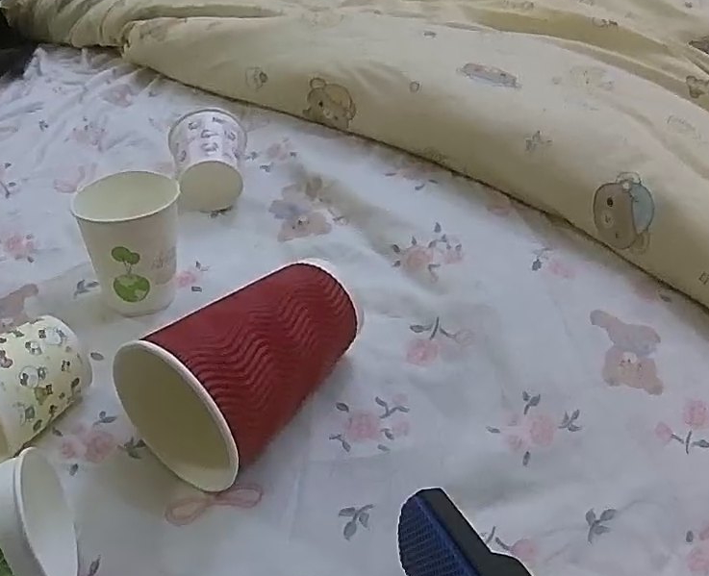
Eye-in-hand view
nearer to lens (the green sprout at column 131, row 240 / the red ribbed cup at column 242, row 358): The red ribbed cup
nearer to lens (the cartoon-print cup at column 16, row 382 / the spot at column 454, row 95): The cartoon-print cup at column 16, row 382
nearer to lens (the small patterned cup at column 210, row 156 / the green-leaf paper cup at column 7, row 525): The green-leaf paper cup
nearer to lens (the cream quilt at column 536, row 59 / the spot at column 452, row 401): The spot at column 452, row 401
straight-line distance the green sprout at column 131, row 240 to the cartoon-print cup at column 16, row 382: 11.4 centimeters
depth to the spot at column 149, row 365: 26.0 centimeters
